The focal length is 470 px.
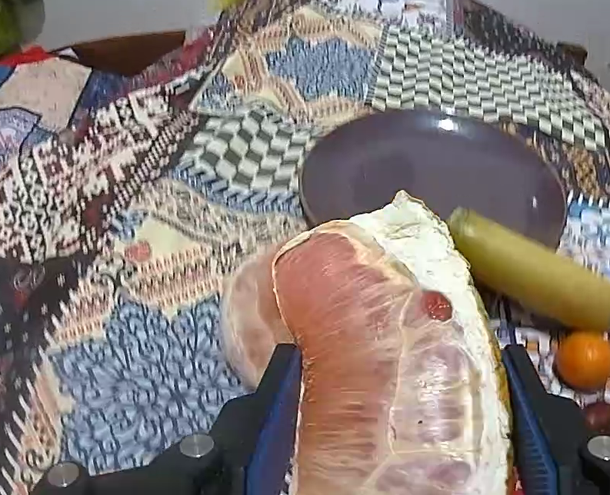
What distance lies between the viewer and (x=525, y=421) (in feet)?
0.274

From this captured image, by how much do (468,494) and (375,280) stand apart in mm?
58

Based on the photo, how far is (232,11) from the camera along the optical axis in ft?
2.289

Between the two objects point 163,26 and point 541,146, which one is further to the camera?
point 163,26

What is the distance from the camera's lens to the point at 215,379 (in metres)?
0.232

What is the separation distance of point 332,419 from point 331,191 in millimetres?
242

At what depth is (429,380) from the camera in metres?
0.097

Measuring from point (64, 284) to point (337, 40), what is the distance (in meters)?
0.420

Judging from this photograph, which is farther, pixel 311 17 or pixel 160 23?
pixel 160 23

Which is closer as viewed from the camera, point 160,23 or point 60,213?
point 60,213

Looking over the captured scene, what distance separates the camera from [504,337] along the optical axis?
0.244 meters

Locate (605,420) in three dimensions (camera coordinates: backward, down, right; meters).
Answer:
(-0.191, 0.090, 0.146)

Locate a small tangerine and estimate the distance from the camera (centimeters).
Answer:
(588,360), 20.7 centimeters

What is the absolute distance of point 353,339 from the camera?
0.113 metres

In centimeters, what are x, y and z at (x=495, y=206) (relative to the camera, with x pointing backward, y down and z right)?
(-32.6, -3.0, 13.9)

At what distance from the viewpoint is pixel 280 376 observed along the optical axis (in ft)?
0.350

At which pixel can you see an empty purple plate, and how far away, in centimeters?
(372, 180), 34.6 centimeters

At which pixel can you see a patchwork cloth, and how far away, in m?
(134, 218), 0.288 m

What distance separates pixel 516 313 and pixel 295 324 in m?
0.179

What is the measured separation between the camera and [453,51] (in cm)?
53.8

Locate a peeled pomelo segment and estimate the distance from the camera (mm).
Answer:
(395, 418), 95 mm
